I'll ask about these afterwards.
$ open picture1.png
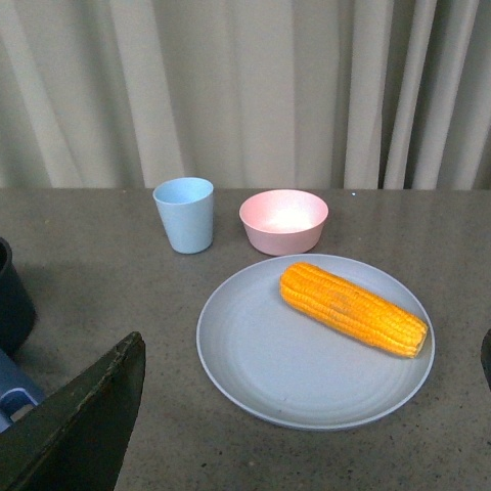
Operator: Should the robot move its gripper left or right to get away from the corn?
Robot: left
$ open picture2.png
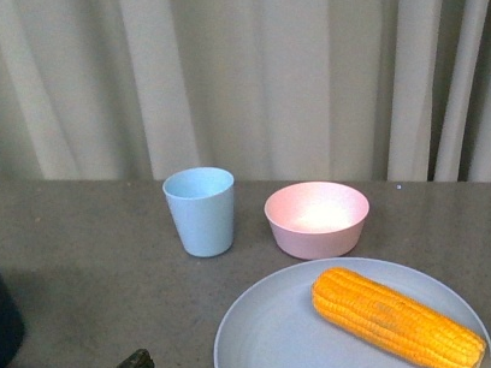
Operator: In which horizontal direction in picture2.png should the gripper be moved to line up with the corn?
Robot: right
